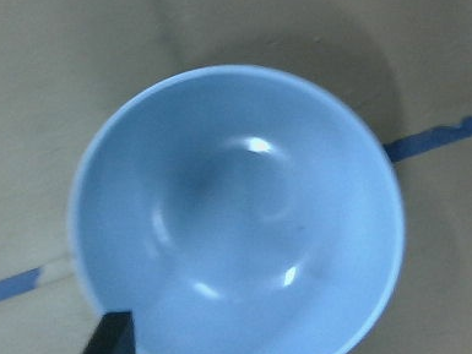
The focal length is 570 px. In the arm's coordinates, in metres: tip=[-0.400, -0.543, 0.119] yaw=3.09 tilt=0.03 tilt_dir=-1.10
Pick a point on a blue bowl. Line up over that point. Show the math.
Blue bowl: pixel (234, 218)
Going straight down, the gripper lands at: (296, 213)
Offset right in the image ~ -0.030 m
Offset up in the image ~ -0.003 m
Image right, in the arm's axes = (cos(yaw), sin(yaw)) = (cos(3.09), sin(3.09)) = (-0.999, 0.052)
Image up, in the arm's axes = (-sin(yaw), cos(yaw)) = (-0.052, -0.999)
Move = offset right * image right + offset up * image up = -0.030 * (-0.999, 0.052) + (-0.003) * (-0.052, -0.999) = (0.030, 0.001) m
Target = tip + move = (-0.400, -0.543) + (0.030, 0.001) = (-0.370, -0.542) m
Distance to move = sqrt(0.030**2 + 0.001**2) = 0.030 m
Lined up to begin with (within 0.02 m)? 0.030 >= 0.02, so no
